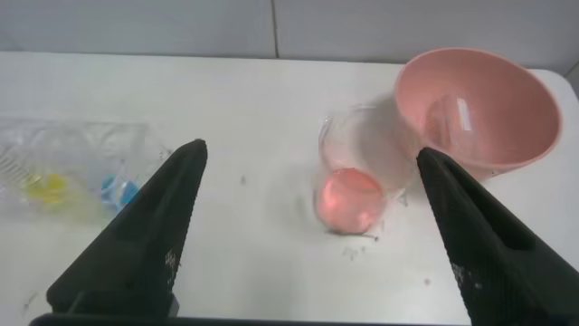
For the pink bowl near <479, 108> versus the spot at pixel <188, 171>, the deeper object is the pink bowl near <479, 108>.
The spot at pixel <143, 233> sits 8 centimeters from the camera.
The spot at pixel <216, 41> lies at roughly 41 centimeters from the camera.
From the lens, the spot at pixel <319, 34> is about 38 centimeters away.
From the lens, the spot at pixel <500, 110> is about 32 centimeters away.
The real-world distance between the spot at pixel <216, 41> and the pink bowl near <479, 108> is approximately 34 centimeters.
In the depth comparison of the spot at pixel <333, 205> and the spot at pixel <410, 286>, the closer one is the spot at pixel <410, 286>.
